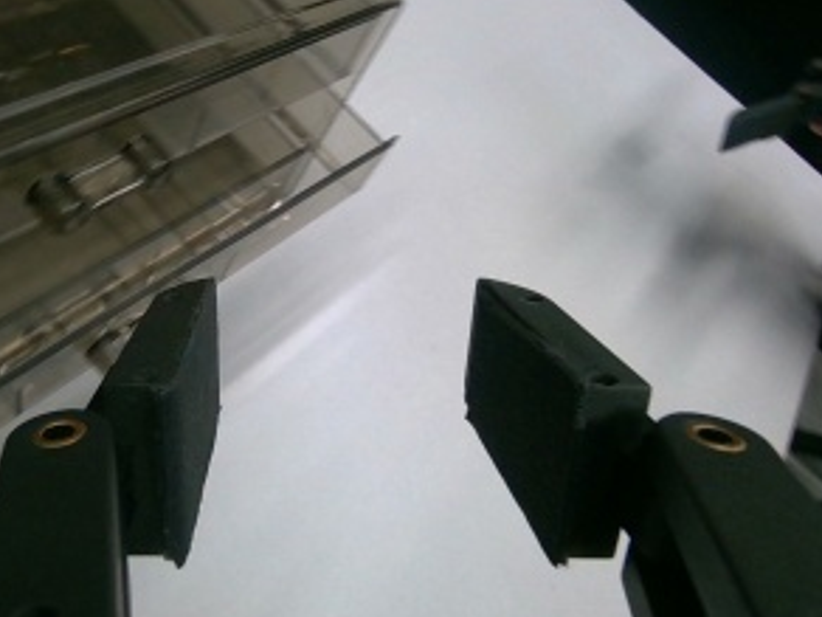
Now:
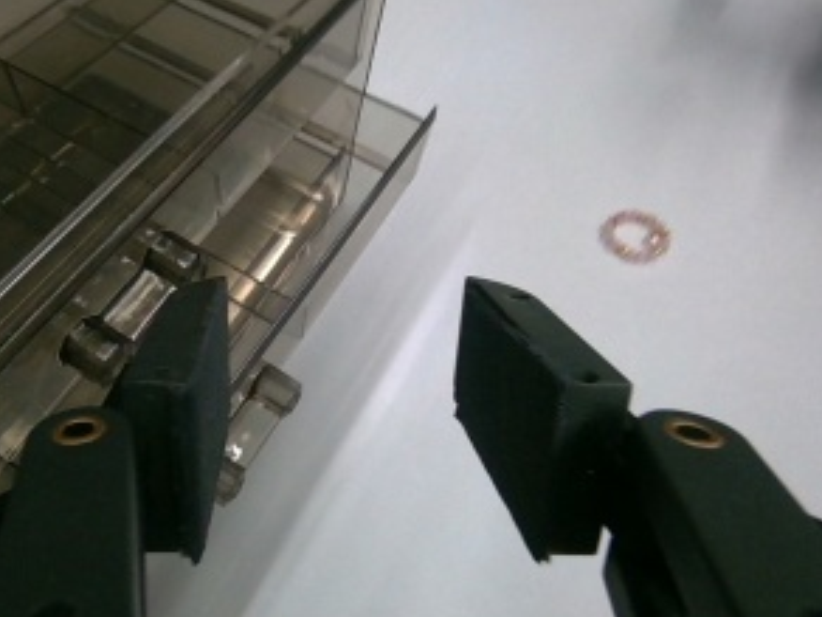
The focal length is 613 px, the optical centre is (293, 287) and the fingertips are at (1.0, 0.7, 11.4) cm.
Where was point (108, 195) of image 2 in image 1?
[103, 83]
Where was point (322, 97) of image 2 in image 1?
[305, 91]
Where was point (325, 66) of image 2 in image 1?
[316, 65]
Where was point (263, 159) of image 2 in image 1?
[232, 122]
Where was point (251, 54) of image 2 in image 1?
[255, 29]
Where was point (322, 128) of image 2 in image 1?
[295, 120]
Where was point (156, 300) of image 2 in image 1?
[122, 182]
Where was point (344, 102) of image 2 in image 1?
[323, 105]
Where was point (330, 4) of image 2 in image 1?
[340, 15]
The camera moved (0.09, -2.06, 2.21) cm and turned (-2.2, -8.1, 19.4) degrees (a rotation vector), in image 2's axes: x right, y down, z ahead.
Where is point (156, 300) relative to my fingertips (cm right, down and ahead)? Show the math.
Same point in image 1: (122, 182)
Lens distortion: small
Without the rotation = (122, 182) rotated by (2.2, 8.1, -19.4) degrees = (182, 209)
Disparity in y = 209 - 300 = -91 px
Pixels from centre = 209 - 287 = -78 px
Depth = (focal length * move down - pixels from centre * move ahead) / disparity = (613 * (-2.06) - (-78) * 2.21) / (-91) = (-1262.78 - (-172.38)) / (-91) = -1090.4 / (-91) = 12.0 cm
Right of the camera = (x - centre x) * depth / focal length = (156 - 293) * 12.0 / 613 = -2.7 cm
Down from the camera = (y - centre y) * depth / focal length = (300 - 287) * 12.0 / 613 = 0.3 cm
Offset = (right, down, depth) - fingertips = (-2.7, 0.3, 12.0) - (1.0, 0.7, 11.4) = (-3.7, -0.4, 0.6) cm
Is that point where the fingertips would close? maybe
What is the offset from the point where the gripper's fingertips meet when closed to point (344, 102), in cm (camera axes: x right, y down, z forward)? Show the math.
Same point in image 1: (323, 105)
Lens distortion: small
Without the rotation = (323, 105) rotated by (2.2, 8.1, -19.4) degrees = (342, 63)
Disparity in y = 63 - 102 = -39 px
Pixels from centre = 63 - 287 = -224 px
Depth = (focal length * move down - pixels from centre * move ahead) / disparity = (613 * (-2.06) - (-224) * 2.21) / (-39) = (-1262.78 - (-495.04)) / (-39) = -767.74 / (-39) = 19.7 cm
Right of the camera = (x - centre x) * depth / focal length = (344 - 293) * 19.7 / 613 = 1.6 cm
Down from the camera = (y - centre y) * depth / focal length = (102 - 287) * 19.7 / 613 = -5.9 cm
Offset = (right, down, depth) - fingertips = (1.6, -5.9, 19.7) - (1.0, 0.7, 11.4) = (0.6, -6.6, 8.3) cm
Is that point where the fingertips would close? no
